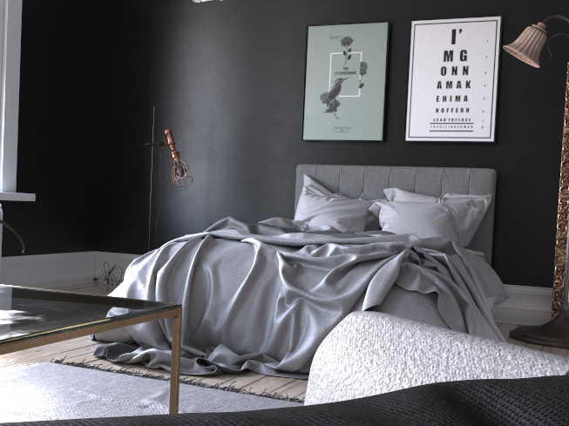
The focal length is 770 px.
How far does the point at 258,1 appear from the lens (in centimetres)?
750

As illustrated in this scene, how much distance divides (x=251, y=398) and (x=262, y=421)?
10.9ft

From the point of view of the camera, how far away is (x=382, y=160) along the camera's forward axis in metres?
7.02

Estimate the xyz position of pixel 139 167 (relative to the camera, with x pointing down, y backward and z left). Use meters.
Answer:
(-0.47, -7.99, 1.50)

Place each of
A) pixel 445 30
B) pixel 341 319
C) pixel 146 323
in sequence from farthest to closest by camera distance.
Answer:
pixel 445 30 → pixel 146 323 → pixel 341 319

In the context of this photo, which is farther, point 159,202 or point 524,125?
point 159,202

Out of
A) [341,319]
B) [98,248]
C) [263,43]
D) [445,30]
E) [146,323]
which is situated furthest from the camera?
[98,248]

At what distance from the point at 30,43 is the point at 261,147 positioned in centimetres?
236

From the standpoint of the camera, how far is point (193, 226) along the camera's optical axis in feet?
25.4

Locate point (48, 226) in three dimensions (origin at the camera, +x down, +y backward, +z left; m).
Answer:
(0.14, -7.49, 2.31)

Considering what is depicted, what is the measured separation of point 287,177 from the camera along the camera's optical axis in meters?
7.37

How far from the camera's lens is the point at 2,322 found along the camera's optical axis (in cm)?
207

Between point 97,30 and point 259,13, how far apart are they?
5.95ft

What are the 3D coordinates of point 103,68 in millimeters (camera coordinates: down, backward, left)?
(-1529, -8171, 1917)

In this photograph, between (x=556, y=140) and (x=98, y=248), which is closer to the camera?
(x=556, y=140)

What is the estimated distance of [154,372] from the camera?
4059mm

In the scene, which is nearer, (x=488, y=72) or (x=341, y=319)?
(x=341, y=319)

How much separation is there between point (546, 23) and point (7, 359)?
195 inches

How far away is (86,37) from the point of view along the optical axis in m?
7.93

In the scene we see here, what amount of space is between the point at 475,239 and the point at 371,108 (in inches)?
59.0

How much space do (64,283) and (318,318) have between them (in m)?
4.25

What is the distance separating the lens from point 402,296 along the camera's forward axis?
13.5 feet

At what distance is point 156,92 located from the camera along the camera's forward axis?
792cm
